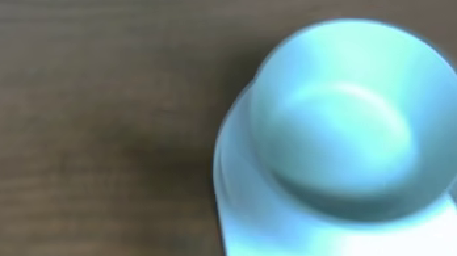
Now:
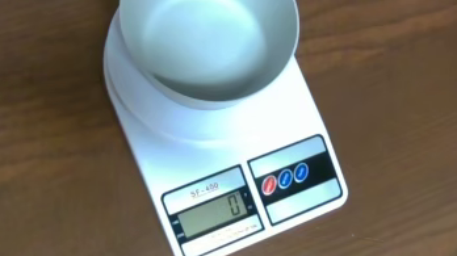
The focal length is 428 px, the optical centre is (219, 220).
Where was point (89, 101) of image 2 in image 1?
[190, 186]
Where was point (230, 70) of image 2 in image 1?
[366, 182]
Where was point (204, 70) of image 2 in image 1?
[335, 177]
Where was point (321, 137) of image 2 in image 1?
out of view
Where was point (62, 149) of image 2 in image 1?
[147, 234]
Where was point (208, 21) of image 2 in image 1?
[350, 121]
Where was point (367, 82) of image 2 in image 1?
out of view
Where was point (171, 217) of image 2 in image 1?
out of view
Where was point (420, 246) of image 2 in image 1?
out of view
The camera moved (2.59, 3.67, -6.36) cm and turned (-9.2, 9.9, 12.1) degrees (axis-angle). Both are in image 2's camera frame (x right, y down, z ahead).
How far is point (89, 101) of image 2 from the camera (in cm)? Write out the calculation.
In image 1: (190, 186)
Lens distortion: small
Corrected for the turn = (190, 186) rotated by (9.2, -9.9, -12.1) degrees = (98, 129)
Shift in y = 129 - 101 = 28 px
Pixels from centre = 129 - 220 = -91 px
Depth = (focal length * move down - pixels from centre * move ahead) / shift = (428 * 3.67 - (-91) * (-6.36)) / 28 = (1570.76 - 578.76) / 28 = 992 / 28 = 35.4 cm
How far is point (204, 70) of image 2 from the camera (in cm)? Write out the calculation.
In image 1: (335, 177)
Lens distortion: small
Corrected for the turn = (335, 177) rotated by (9.2, -9.9, -12.1) degrees = (243, 92)
Shift in x = 243 - 204 = 39 px
Pixels from centre = 243 - 219 = 24 px
Depth = (focal length * move right - pixels from centre * move ahead) / shift = (428 * 2.59 - 24 * (-6.36)) / 39 = (1108.52 - (-152.64)) / 39 = 1261.16 / 39 = 32.3 cm
